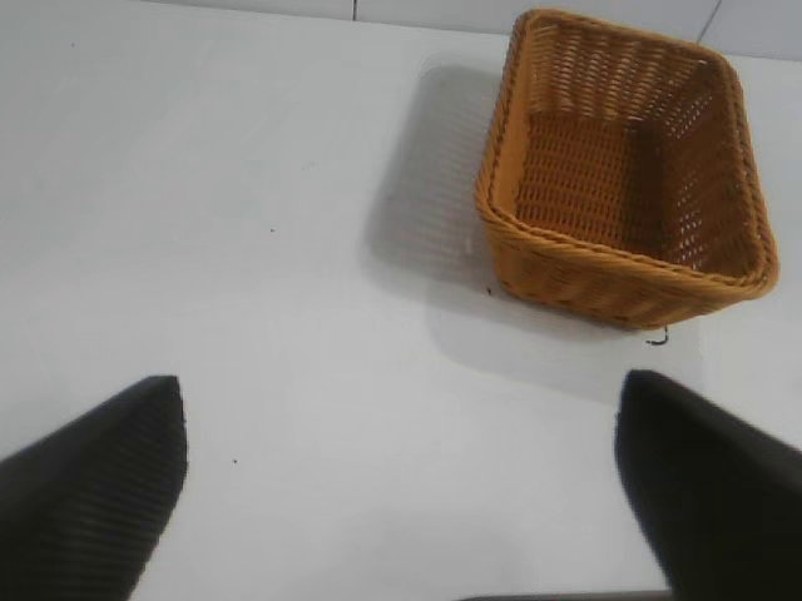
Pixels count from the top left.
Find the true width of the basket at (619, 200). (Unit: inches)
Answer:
7.6
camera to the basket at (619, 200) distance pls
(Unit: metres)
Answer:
0.539
